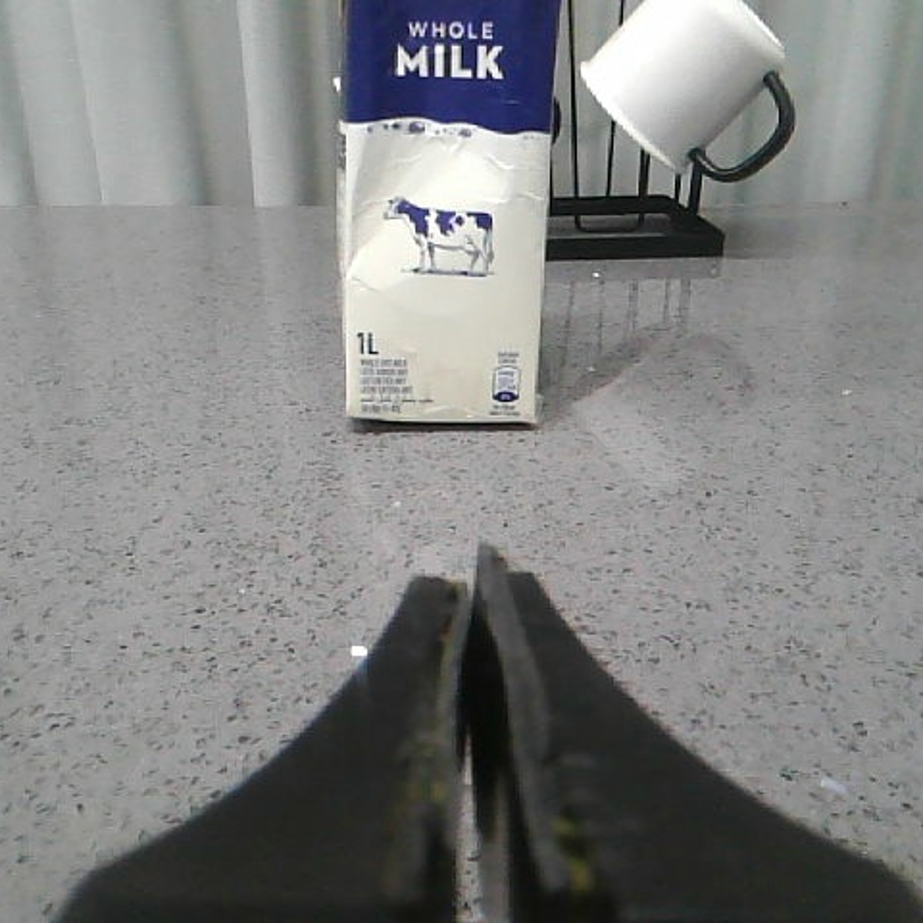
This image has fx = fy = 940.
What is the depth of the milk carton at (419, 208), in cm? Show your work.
Physical size ≈ 7.1 cm
Endpoints: (340, 206), (544, 213)
Size in the image = √((544 − 340)² + (213 − 206)²) = 204 px
Distance from the camera = focal length × physical size / size in the image = 940 × 7.1 / 204 = 32.7 cm
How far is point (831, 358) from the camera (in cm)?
43.9
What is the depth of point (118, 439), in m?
0.359
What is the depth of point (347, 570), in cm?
27.8
